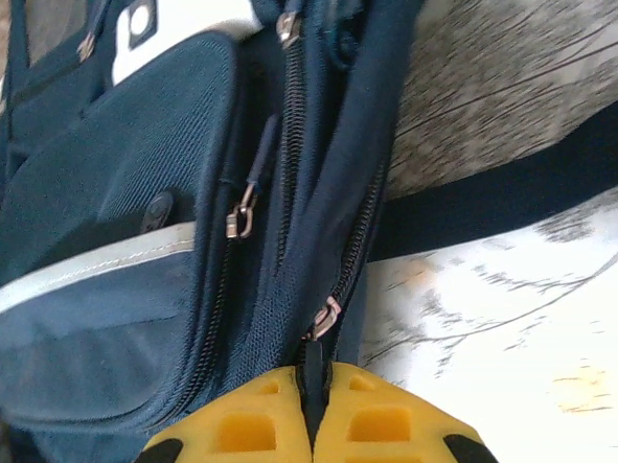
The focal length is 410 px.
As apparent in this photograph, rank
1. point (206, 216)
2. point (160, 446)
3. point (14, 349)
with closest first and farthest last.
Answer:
point (160, 446) < point (206, 216) < point (14, 349)

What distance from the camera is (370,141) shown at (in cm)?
10.5

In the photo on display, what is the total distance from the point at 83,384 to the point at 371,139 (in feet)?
0.450

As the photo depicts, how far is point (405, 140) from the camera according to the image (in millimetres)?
171

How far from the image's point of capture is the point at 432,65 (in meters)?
0.164

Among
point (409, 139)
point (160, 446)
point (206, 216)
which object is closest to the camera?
point (160, 446)

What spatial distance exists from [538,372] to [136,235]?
14.7cm

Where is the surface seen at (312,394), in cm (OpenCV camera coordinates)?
(0.1, 3.1, 7.6)

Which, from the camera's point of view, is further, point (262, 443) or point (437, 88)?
point (437, 88)

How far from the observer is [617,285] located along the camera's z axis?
0.126 metres

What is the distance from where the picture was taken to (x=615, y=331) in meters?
0.126

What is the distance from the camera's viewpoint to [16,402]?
19.2cm

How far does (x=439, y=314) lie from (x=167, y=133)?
124mm

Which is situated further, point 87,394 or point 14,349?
point 14,349

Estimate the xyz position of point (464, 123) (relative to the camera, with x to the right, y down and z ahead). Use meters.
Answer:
(0.059, -0.041, 0.156)

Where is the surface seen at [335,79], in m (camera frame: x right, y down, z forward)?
(0.007, -0.041, 0.111)

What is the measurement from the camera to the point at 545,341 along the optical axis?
138mm

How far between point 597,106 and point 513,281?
0.063 metres

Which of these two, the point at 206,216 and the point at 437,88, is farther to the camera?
the point at 437,88

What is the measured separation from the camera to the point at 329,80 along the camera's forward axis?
11.1cm

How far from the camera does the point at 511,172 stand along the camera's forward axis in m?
0.145

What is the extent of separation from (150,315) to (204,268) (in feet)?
0.096

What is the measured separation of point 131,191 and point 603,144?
163 mm
